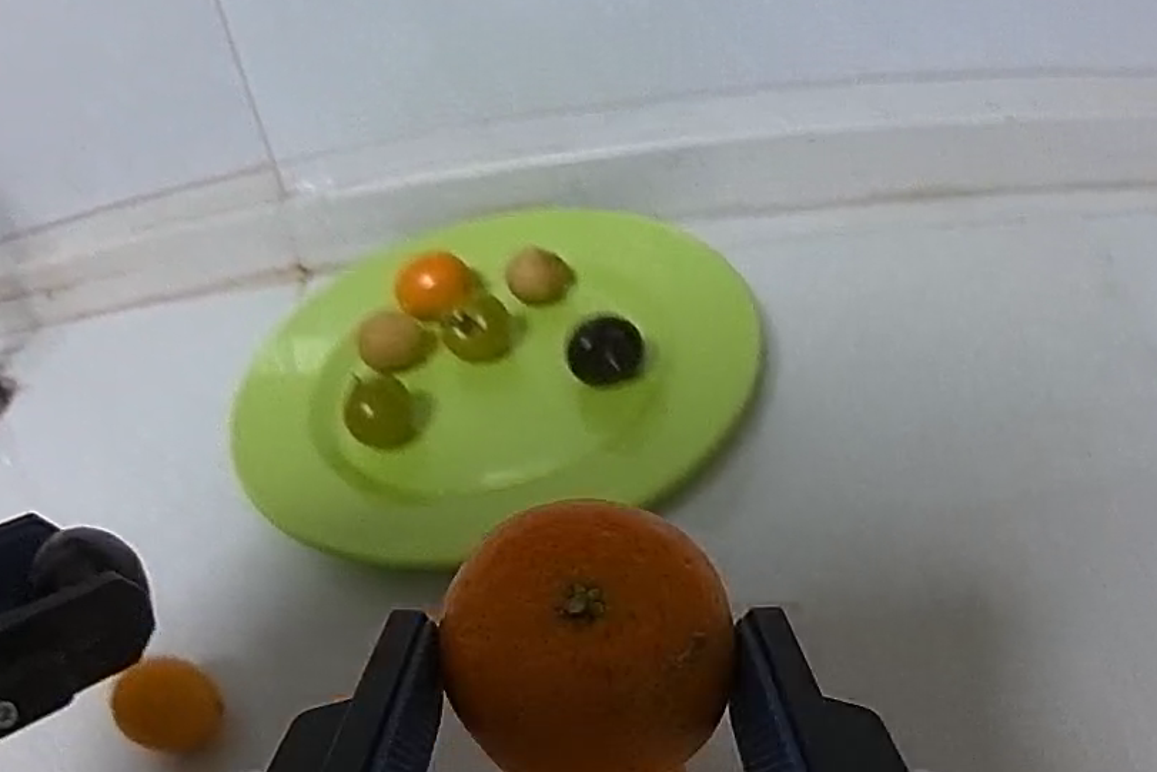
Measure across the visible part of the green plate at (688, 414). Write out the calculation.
True span: about 21.9 cm
Edges: (235, 468), (756, 299)
Apparent span = sqrt((756 - 235)^2 + (468 - 299)^2) = 548 px
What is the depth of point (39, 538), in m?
0.145
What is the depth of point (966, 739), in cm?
21.5
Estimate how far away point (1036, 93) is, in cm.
39.5
